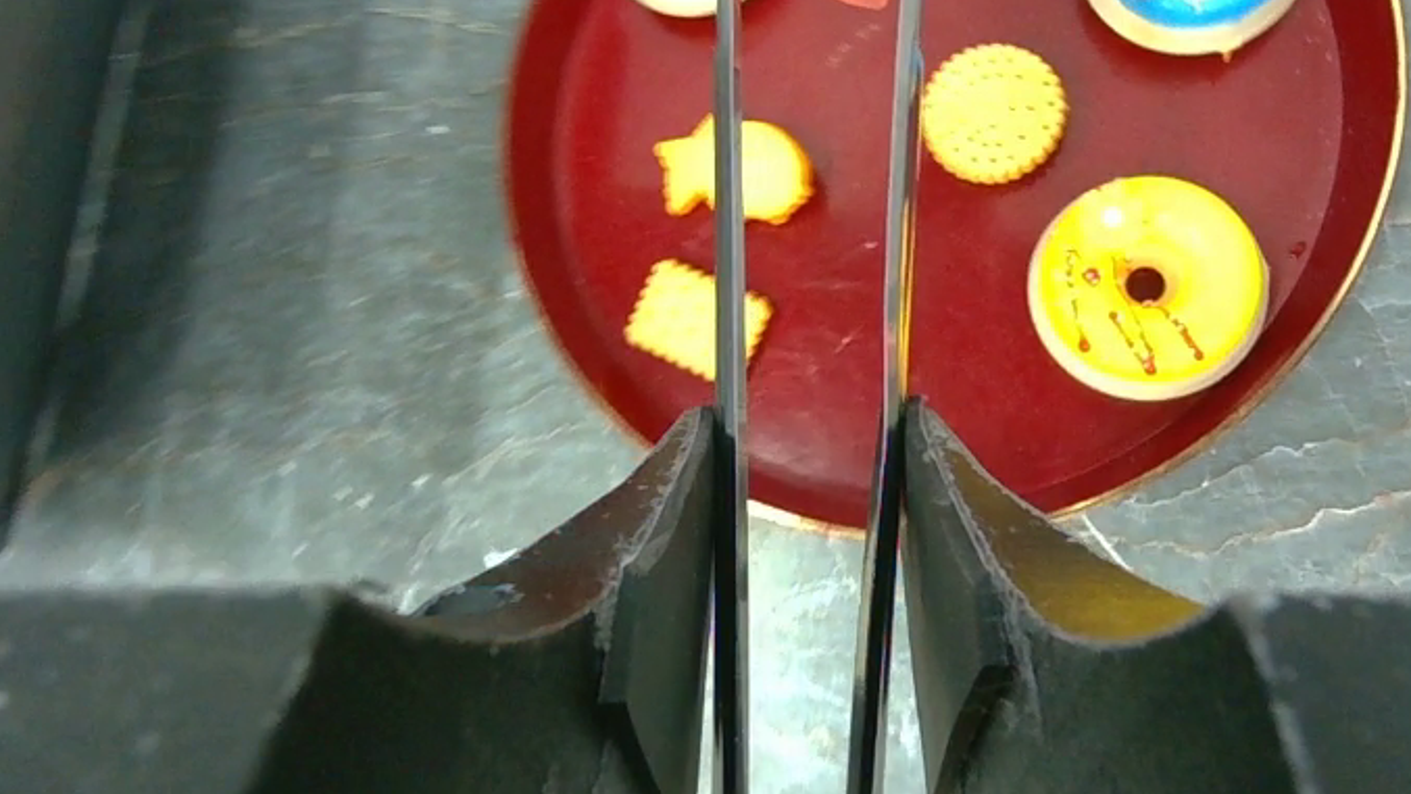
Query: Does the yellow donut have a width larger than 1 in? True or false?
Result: True
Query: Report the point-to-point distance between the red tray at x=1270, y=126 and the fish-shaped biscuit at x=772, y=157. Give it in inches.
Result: 6.5
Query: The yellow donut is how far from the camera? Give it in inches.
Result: 10.4
